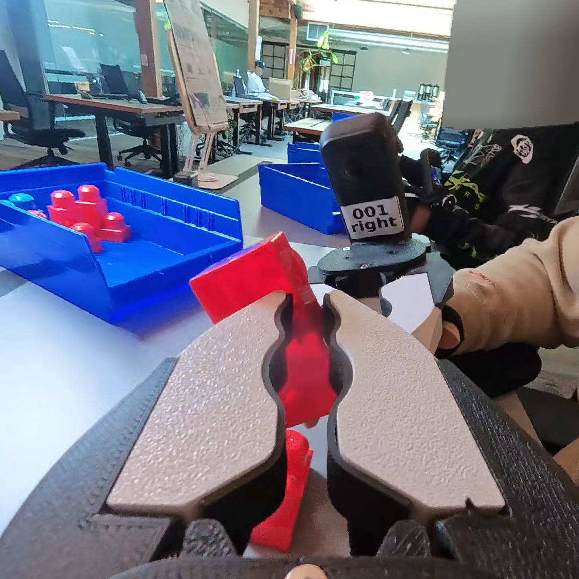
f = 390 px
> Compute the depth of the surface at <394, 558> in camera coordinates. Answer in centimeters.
That's 5.0 cm.
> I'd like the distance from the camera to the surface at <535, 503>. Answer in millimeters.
Roughly 59 mm from the viewpoint.
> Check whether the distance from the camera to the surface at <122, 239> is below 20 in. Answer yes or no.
no
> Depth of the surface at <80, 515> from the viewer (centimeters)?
I'd say 6.1 cm.
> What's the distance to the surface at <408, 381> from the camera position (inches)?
The surface at <408, 381> sits about 3.4 in away.
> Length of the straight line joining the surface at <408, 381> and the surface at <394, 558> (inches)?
It comes to 1.6 in.
